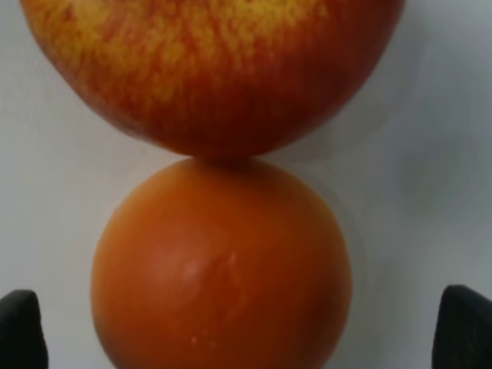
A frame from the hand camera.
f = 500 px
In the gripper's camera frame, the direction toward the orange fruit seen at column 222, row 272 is up.
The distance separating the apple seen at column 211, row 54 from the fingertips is 6.4 cm.
